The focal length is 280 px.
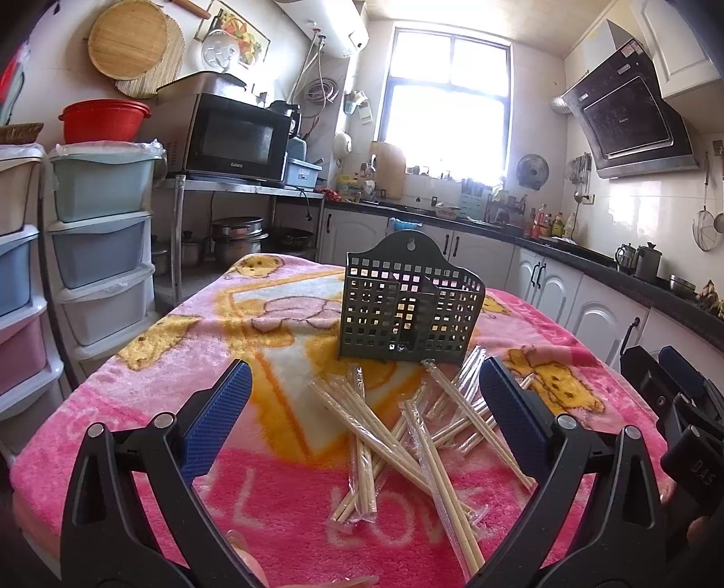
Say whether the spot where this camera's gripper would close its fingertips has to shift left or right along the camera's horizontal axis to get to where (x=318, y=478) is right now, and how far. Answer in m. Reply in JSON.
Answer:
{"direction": "left", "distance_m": 0.031}

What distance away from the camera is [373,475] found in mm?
175

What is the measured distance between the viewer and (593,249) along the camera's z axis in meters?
1.320

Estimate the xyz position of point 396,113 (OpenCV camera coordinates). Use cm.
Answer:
(30.3, -152.4, 207.3)

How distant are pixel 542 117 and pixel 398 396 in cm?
259.7

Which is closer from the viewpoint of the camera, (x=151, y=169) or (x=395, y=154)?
(x=151, y=169)

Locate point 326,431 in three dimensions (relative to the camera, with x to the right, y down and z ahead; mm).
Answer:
(-30, 125, 221)

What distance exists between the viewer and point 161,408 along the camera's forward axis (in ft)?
0.630

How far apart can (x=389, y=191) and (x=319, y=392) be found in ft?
6.816

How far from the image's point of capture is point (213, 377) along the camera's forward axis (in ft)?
0.842

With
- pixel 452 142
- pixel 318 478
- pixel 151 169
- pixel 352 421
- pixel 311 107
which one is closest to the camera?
pixel 318 478

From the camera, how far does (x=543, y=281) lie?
1109mm

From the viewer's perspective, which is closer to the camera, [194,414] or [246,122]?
[194,414]

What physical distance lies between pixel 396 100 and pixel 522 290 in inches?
74.65

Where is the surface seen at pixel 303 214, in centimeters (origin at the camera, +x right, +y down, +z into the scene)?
(-38.0, -49.4, 178.2)

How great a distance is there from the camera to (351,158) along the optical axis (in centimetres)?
211.9

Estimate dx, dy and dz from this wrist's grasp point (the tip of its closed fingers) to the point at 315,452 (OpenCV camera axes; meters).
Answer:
(-0.036, 0.097, 0.064)

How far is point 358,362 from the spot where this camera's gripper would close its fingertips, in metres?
0.214

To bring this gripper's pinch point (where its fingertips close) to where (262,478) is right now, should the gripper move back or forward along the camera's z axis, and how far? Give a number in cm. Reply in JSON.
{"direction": "forward", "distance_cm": 2.9}

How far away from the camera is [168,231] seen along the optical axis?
37.74 inches

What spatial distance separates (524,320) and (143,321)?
1025 millimetres

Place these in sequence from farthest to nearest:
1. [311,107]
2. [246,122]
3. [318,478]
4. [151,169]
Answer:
[311,107], [246,122], [151,169], [318,478]

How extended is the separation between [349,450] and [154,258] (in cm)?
98.7

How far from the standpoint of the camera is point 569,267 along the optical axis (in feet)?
2.872

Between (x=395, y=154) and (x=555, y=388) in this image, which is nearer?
(x=555, y=388)

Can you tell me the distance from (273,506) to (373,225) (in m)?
1.659

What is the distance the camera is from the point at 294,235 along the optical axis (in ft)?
5.110
